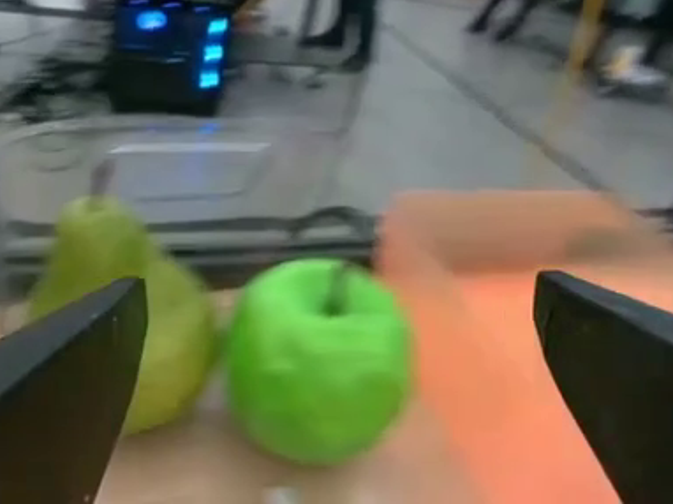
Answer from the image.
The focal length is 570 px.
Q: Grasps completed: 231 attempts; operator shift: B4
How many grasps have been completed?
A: 231 grasp attempts have been completed.
Q: From the wrist camera, does the green pear near (122, 309) show up left or right of the gripper?
A: left
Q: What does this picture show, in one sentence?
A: A green pear and a green apple sit on a tan surface beside an orange box-like object, with dark gripper fingers at the edges and a blurry room behind.
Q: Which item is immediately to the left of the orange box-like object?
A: The green apple is immediately to its left.
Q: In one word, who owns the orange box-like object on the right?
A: Unknown
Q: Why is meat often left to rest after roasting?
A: Resting lets the juices settle so that less runs out when the meat is cut.
Q: Would you say the end effector should go up or down, in its camera view, to point directly at the round green apple near (318, 355)?
A: down
